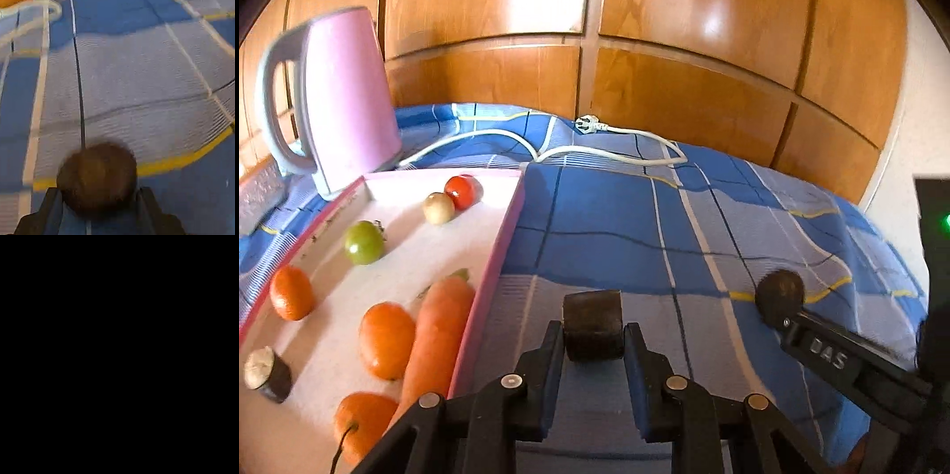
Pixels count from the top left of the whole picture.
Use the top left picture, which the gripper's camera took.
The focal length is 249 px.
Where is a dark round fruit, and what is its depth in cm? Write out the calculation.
Position in the image: (98, 181)
Endpoints: (84, 147), (114, 212)
Apparent size = sqrt((114 - 84)**2 + (212 - 147)**2) = 72 px
True size ~ 3.4 cm
Distance = focal length * true size / apparent size = 249 * 3.4 / 72 = 11.8 cm
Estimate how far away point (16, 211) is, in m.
0.136
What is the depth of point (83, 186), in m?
0.109
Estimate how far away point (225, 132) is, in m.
0.136
